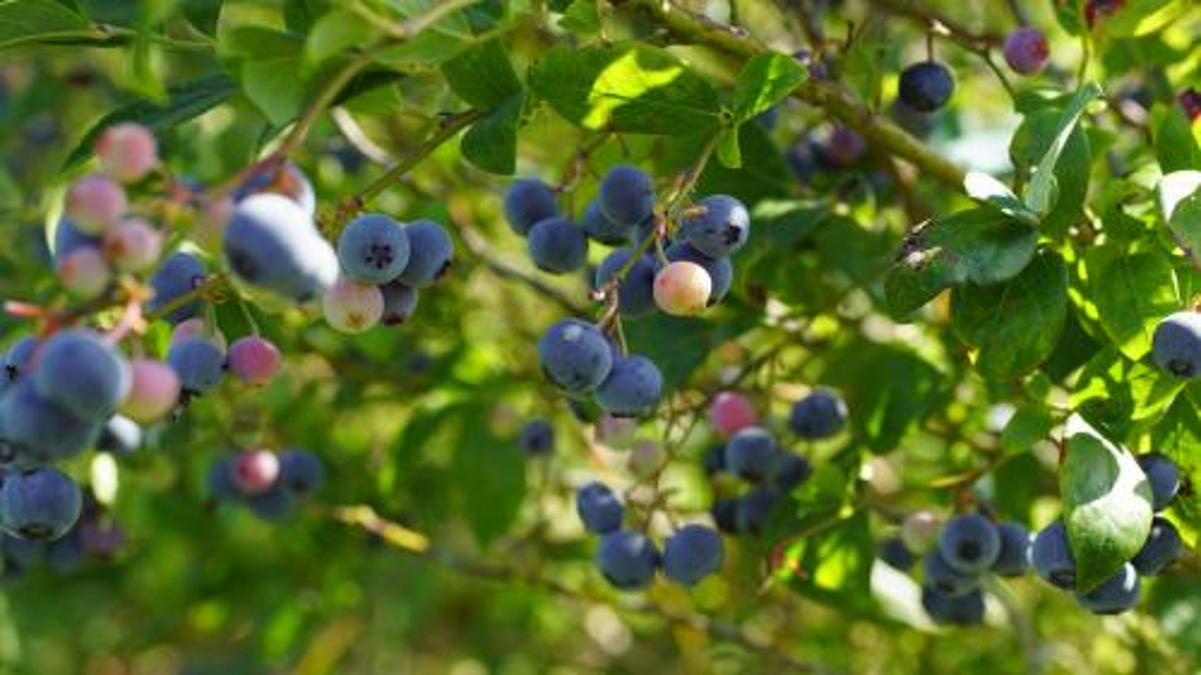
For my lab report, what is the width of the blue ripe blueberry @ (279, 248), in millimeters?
Approx. 14 millimeters
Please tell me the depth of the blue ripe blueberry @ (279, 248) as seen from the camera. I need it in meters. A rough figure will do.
Approx. 0.33 meters
